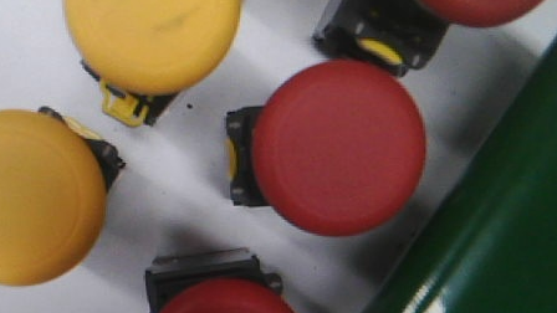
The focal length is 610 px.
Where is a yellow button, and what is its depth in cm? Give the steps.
Position in the image: (18, 194)
Edge pixels: (16, 111), (16, 285)
Span in the image = 285 - 111 = 174 px
Real span: about 3.8 cm
Distance from the camera = focal length * real span / span in the image = 610 * 3.8 / 174 = 13.3 cm
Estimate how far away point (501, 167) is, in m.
0.145
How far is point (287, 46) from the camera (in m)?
0.204
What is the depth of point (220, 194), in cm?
20.8
